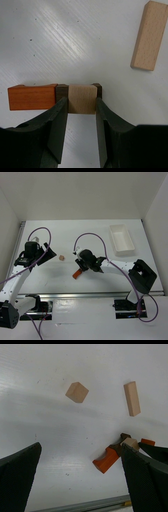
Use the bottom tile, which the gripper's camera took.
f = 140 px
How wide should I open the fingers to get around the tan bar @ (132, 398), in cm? My estimate is 3.3 cm.
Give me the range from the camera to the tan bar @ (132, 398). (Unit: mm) The depth is 361 mm.
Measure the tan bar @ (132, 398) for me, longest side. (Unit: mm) around 90 mm
